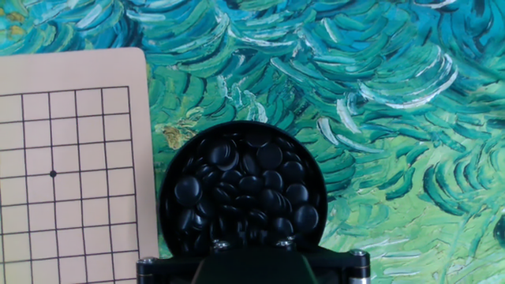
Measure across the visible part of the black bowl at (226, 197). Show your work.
True size: about 12.8 cm
Edges: (160, 195), (323, 177)
Size in the image = sqrt((323 - 160)^2 + (195 - 177)^2) = 164 px
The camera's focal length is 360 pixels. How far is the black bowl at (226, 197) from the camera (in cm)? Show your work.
Distance = focal length * true size / size in the image = 360 * 12.8 / 164 = 28.1 cm
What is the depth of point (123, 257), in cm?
31.0
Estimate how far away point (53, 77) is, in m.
0.315
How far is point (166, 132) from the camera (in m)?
0.319
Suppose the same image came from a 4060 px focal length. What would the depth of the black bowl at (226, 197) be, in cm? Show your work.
Distance = focal length * true size / size in the image = 4060 * 12.8 / 164 = 316.9 cm
